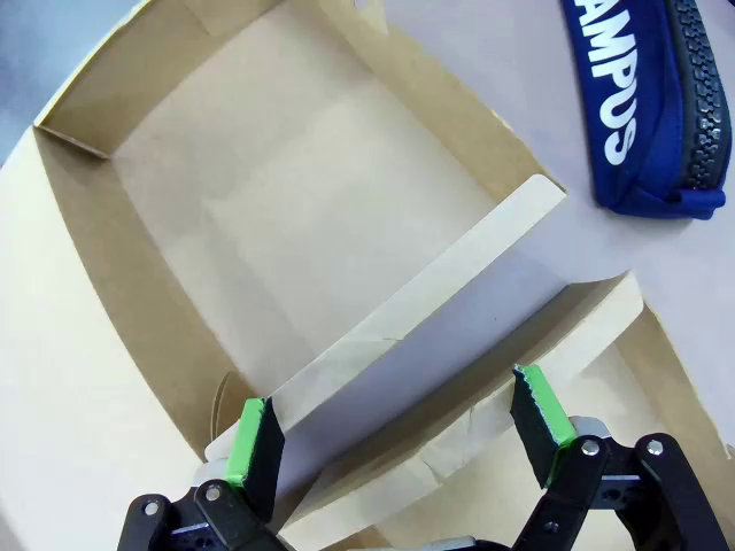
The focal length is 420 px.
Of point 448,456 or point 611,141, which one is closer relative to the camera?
point 448,456

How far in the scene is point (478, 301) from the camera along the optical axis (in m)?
0.229

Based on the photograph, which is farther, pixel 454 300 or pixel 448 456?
pixel 454 300

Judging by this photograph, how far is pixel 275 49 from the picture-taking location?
0.829 ft

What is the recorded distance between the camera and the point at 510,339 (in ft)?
0.680

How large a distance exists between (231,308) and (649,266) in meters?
0.260

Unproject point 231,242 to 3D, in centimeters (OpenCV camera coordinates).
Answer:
(-8.4, -2.4, 24.8)

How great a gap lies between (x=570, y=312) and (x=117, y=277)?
22.0cm

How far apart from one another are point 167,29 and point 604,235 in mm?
299

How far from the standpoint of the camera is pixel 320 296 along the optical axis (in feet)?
0.785

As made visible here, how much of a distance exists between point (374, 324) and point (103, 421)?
0.140 m

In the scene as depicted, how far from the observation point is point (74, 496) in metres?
0.160

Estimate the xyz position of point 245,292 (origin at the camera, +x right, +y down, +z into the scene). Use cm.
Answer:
(-7.4, 0.6, 24.5)

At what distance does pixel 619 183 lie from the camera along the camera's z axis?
0.204m

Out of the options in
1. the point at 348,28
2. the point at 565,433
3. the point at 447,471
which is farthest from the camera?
the point at 348,28

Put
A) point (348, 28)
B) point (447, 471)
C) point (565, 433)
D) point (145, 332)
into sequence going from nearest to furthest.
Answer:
point (565, 433) → point (447, 471) → point (145, 332) → point (348, 28)

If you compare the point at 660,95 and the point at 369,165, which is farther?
the point at 369,165

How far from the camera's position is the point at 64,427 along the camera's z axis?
16.4 cm

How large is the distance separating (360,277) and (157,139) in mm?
177

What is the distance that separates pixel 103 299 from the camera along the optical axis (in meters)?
0.171

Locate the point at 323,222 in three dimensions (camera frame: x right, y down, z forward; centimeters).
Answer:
(-2.6, -3.5, 24.2)

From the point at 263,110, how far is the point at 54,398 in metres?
0.213

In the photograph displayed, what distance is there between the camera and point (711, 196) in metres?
0.154
